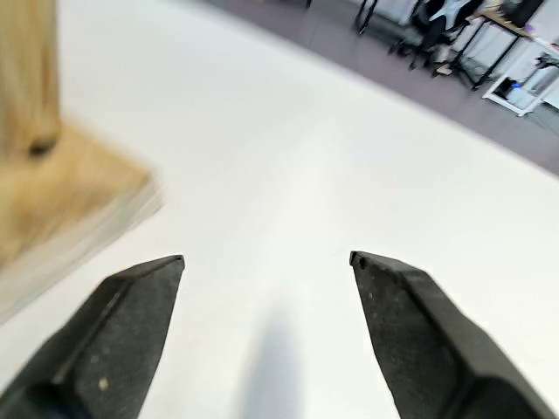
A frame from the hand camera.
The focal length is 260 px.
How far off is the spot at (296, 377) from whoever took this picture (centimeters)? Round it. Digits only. 13
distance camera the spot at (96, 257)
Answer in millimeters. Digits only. 141
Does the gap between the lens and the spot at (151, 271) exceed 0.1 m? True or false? False.
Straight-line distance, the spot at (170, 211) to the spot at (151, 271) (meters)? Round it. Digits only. 0.10
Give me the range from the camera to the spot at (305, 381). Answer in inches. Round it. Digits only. 5
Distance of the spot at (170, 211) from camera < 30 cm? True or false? True.
